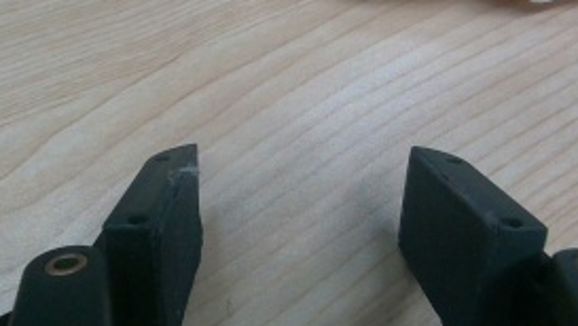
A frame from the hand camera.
Depth to the surface at [536, 301], please. Reply in plain English.
Roughly 6.9 centimetres from the viewpoint.
how far behind the surface at [174, 200], depth-wise, is the surface at [140, 145]? Reply in plain English.
I'd say 4.3 centimetres.
Please compute the straight-line distance between the surface at [449, 227] and the surface at [140, 145]. Reply in plain English.
Around 7.9 centimetres, point to point.
Identify the one closer to the camera: the surface at [403, 39] or the surface at [449, 227]. Reply in plain English.
The surface at [449, 227] is closer to the camera.
Determine whether the surface at [515, 291] is positioned at a distance of less than 3 centimetres from the camera. Return a boolean.
False
Say how far the surface at [403, 39] is from the surface at [515, 291]. Reply in plain English.
Around 9.2 centimetres, point to point.
How much distance separates the camera from the surface at [66, 210]? Reply in plain English.
The surface at [66, 210] sits about 10.9 centimetres away.
